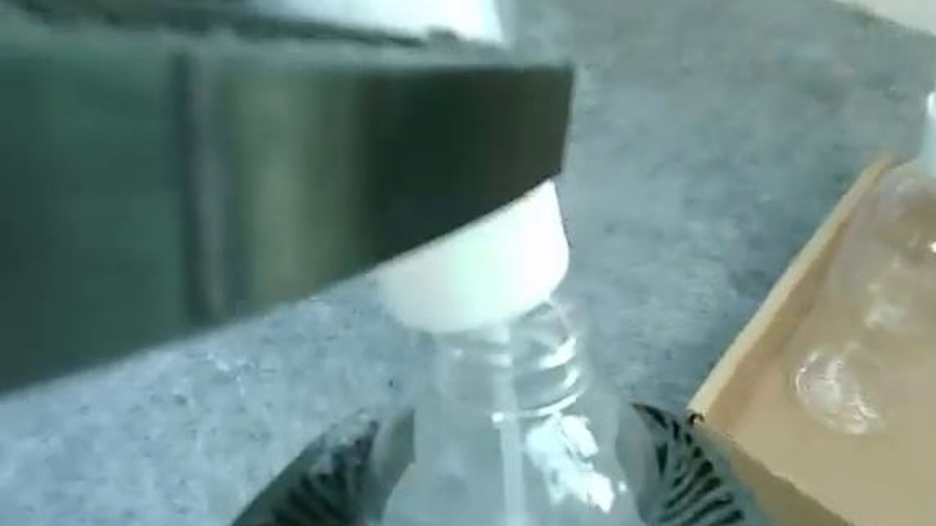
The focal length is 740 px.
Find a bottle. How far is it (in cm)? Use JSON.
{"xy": [514, 477], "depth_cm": 10.0}
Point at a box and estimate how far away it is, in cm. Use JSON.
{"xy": [918, 518], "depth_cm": 22.8}
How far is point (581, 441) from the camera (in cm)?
10.3
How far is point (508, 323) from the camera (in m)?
0.097
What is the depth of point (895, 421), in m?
0.250
